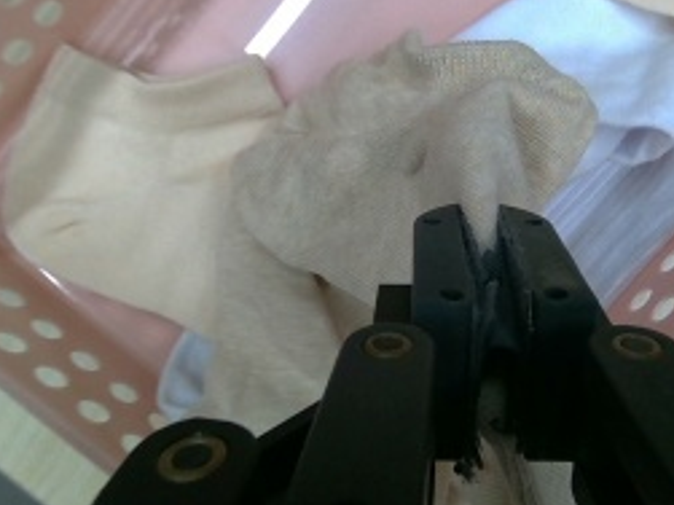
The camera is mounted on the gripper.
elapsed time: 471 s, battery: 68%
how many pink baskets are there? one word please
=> one
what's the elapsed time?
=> 471 s
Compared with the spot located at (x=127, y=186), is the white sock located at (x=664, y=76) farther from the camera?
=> no
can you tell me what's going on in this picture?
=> a black gripper is holding some beige fabric over a pink basket with socks and other cloth items in it.
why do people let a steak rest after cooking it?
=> resting helps the meat hold on to its juices when you cut it.
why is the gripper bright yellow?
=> it's not yellow, it's black
